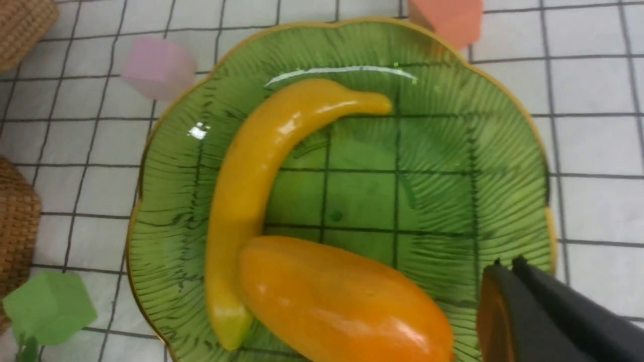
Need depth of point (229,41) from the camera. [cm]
Looks like 36.1 cm.
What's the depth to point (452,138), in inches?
Around 11.4 in.
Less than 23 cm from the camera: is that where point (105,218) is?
No
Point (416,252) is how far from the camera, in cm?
Looks like 28.0 cm.
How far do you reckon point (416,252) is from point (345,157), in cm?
~8.0 cm
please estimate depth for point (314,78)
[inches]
It's 12.0 in away.
